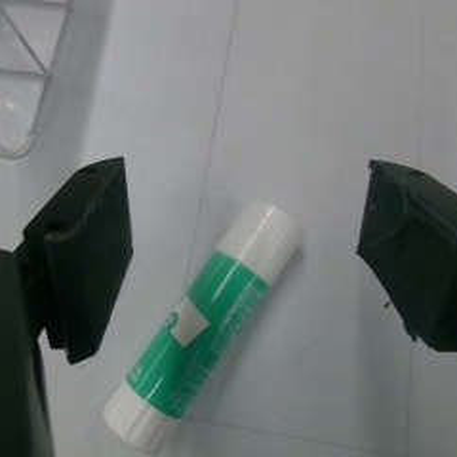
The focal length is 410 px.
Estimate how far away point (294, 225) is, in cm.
15.5
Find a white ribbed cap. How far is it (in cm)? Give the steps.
Position in the image: (261, 238)
Opposite edges: (236, 220), (288, 256)
Apparent span = √((288 - 236)² + (256 - 220)²) = 63 px
True span ≈ 2.3 cm
Distance = focal length · true span / apparent span = 410 · 2.3 / 63 = 15.0 cm
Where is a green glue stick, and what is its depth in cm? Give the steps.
Position in the image: (158, 389)
Opposite edges: (176, 307), (229, 344)
Apparent span = √((229 - 176)² + (344 - 307)²) = 65 px
True span ≈ 2.3 cm
Distance = focal length · true span / apparent span = 410 · 2.3 / 65 = 14.5 cm
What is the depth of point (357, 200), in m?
0.18
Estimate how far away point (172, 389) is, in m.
0.14
